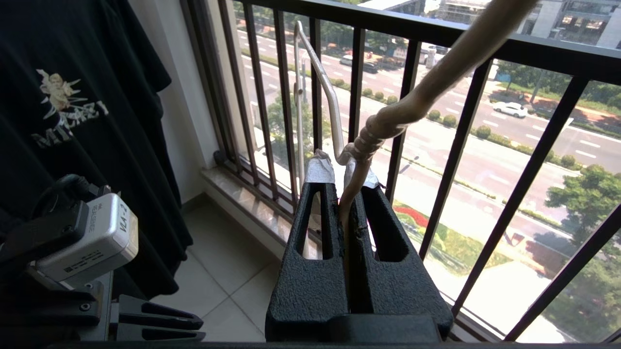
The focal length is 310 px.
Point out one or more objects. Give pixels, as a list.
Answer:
- white wall (186, 121)

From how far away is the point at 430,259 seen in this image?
846 mm

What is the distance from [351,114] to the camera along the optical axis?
31.26 inches

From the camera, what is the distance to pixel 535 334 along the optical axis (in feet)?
2.390
